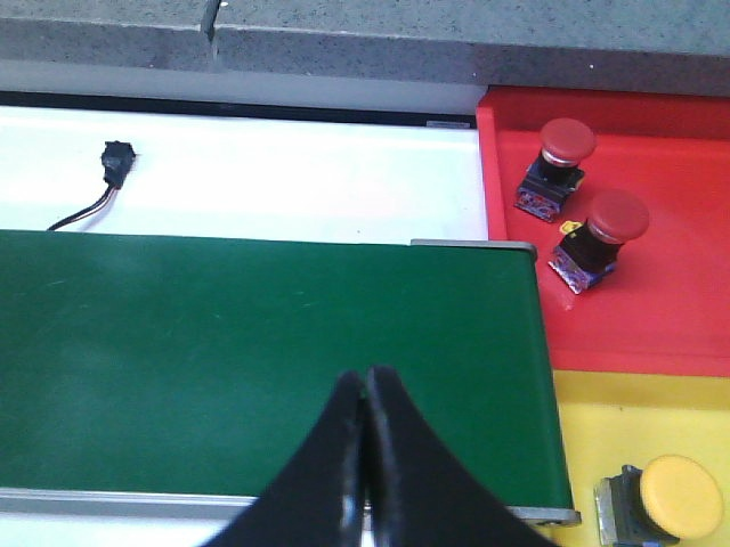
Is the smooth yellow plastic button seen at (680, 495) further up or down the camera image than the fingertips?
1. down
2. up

1

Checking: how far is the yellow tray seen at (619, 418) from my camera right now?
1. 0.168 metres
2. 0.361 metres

2

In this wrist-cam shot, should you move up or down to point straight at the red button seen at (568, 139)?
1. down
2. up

2

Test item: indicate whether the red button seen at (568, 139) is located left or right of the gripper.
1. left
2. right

2

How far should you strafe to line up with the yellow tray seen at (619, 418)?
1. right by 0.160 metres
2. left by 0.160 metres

1

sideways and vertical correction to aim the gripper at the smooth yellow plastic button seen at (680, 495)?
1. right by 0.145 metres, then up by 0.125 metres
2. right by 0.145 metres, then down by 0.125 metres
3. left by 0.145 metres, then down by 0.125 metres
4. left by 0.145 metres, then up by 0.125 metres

2

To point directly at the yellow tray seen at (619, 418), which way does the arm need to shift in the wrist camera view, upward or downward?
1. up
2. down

2

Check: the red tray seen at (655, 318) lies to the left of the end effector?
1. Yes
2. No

2

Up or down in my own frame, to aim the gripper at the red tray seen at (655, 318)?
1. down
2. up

1

